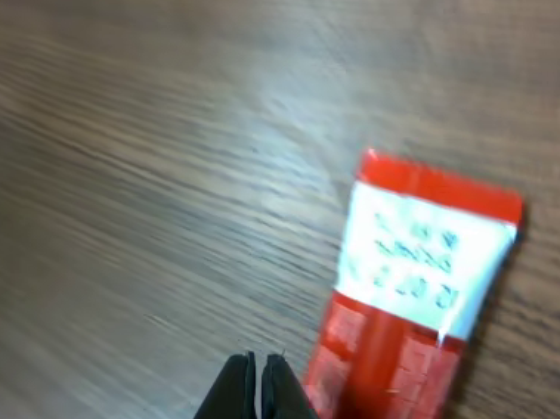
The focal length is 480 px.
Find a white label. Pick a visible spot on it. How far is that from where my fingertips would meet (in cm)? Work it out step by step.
Where the fingertips would meet: pixel (255, 376), depth ≈ 9.5 cm
White label: pixel (417, 307), depth ≈ 9.9 cm
Forward = object depth - fingertip depth = 9.9 - 9.5 = 0.4 cm
Right of the fingertips ≈ 3.3 cm
Down from the fingertips ≈ -1.3 cm
Total distance = sqrt(forward^2 + right^2 + down^2) = sqrt(0.4^2 + 3.3^2 + (-1.3)^2) = 3.6 cm
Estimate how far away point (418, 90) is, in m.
0.115
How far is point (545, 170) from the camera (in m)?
0.099
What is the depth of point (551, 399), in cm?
9.2
